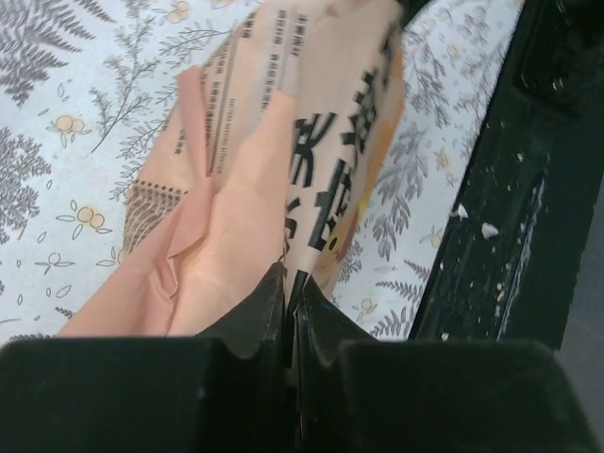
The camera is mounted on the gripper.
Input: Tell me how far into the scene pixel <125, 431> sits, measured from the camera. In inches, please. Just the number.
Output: 1.1
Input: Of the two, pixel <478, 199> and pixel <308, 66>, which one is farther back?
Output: pixel <478, 199>
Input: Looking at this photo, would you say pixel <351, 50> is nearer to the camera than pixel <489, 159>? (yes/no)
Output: Yes
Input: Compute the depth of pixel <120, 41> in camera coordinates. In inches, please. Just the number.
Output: 9.8
